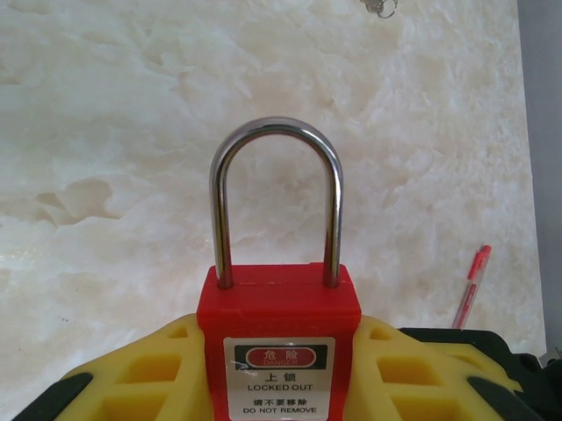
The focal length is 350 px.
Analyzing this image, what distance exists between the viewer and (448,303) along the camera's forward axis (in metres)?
0.391

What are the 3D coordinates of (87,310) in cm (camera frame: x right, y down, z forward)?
(-11.5, 5.9, 20.9)

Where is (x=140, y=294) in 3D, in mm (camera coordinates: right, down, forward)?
(-88, 53, 225)

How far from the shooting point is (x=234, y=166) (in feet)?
0.866

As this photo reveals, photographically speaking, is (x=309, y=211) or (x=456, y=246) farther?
(x=456, y=246)

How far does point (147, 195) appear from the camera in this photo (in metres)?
0.231

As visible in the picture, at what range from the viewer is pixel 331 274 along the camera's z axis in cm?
8.6

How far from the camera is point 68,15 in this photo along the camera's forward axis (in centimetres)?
21.2

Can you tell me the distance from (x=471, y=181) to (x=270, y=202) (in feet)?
0.955

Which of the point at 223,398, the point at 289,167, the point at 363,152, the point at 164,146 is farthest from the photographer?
the point at 363,152

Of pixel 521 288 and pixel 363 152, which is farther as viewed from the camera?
pixel 521 288

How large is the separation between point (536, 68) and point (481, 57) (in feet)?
0.552

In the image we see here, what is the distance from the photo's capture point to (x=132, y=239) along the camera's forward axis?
0.224 metres

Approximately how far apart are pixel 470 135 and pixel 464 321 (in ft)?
0.746

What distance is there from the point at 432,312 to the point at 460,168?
0.176 metres

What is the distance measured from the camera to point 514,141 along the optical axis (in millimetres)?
487

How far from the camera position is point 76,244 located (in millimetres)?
208
